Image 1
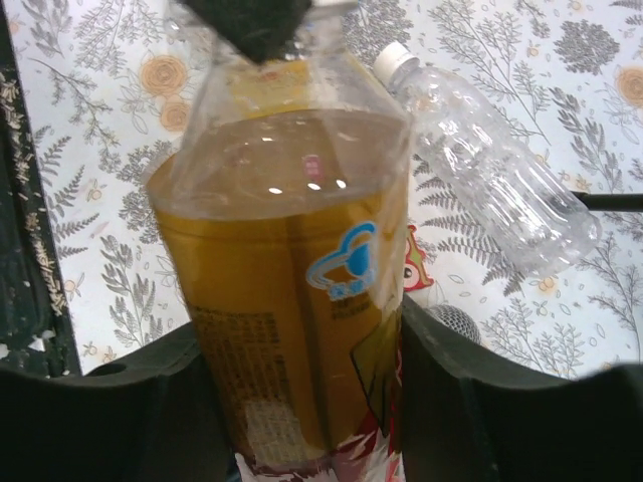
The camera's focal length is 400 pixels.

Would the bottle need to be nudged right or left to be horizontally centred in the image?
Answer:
left
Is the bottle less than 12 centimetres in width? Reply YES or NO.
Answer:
YES
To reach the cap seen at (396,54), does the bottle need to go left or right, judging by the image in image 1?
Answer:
left
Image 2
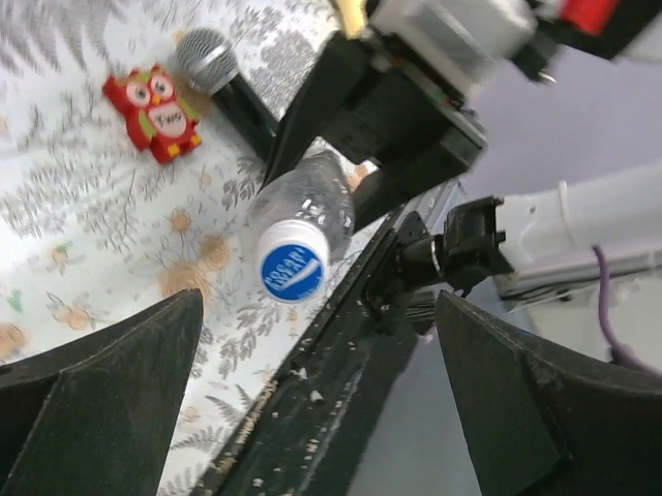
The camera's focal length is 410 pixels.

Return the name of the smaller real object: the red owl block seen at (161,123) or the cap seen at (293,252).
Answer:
the cap
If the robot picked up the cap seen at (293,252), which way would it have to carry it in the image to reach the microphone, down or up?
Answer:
up
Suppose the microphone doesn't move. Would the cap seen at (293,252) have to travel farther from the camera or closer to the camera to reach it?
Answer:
farther
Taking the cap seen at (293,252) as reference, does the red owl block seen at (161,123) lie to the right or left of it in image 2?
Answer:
left
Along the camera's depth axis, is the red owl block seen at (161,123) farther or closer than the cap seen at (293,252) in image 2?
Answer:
farther
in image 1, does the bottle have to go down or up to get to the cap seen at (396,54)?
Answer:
up
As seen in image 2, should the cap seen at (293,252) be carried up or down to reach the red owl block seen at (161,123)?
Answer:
up
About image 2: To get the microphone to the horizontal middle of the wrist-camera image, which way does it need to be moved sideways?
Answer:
right
